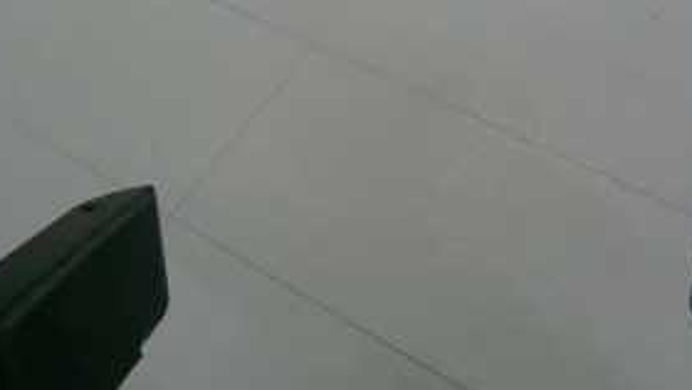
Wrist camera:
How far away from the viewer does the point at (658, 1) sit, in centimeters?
23 centimeters
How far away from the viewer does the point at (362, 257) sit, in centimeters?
18 centimeters
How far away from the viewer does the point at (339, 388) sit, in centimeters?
17 centimeters
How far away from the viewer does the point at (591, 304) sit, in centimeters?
17 centimeters
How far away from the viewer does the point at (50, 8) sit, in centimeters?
24 centimeters
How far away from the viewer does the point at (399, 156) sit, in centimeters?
20 centimeters
